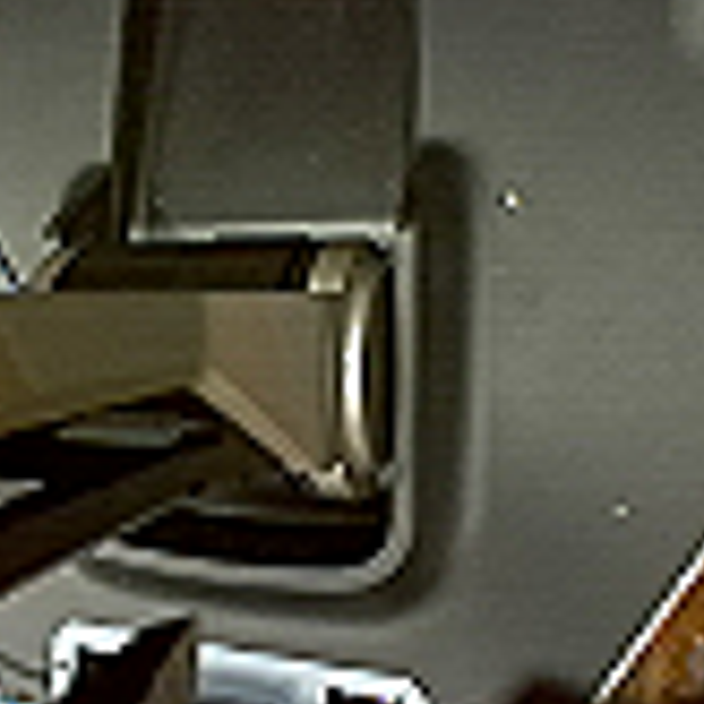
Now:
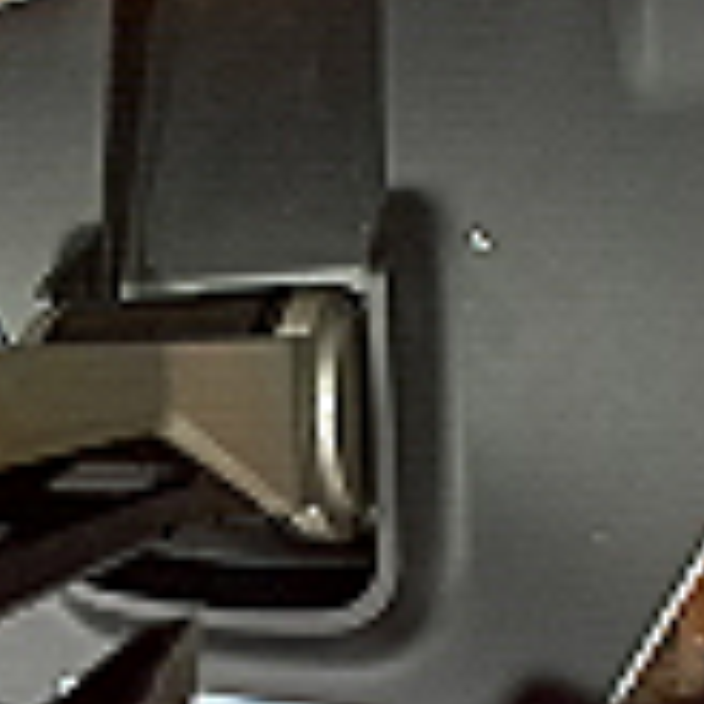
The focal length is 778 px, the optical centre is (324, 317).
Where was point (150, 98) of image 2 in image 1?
[166, 32]
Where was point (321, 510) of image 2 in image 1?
[345, 468]
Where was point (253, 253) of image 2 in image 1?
[271, 201]
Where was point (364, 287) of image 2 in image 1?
[390, 243]
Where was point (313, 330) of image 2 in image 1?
[344, 287]
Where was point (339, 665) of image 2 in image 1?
[351, 622]
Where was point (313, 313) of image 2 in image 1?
[342, 270]
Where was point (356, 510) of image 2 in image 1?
[373, 468]
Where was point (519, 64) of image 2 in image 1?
[563, 15]
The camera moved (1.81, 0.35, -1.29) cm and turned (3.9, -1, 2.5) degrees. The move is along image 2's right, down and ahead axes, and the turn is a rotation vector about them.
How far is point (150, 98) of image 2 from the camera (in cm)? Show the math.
In image 1: (166, 32)
Lens distortion: small
With the camera's turn undone = (166, 32) rotated by (-3.9, 1, -2.5) degrees = (173, 98)
Parallax in x = 173 − 150 = 23 px
Pixels from centre = 173 − 324 = -151 px
Depth = (focal length × move right − pixels from centre × move ahead) ÷ parallax = (778 × 1.81 − (-151) × (-1.29)) ÷ 23 = (1408.18 − 194.79) ÷ 23 = 1213.39 ÷ 23 = 52.8 cm
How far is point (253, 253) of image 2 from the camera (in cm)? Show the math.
In image 1: (271, 201)
Lens distortion: small
With the camera's turn undone = (271, 201) rotated by (-3.9, 1, -2.5) degrees = (281, 257)
Parallax in x = 281 − 253 = 28 px
Pixels from centre = 281 − 324 = -43 px
Depth = (focal length × move right − pixels from centre × move ahead) ÷ parallax = (778 × 1.81 − (-43) × (-1.29)) ÷ 28 = (1408.18 − 55.47) ÷ 28 = 1352.71 ÷ 28 = 48.3 cm
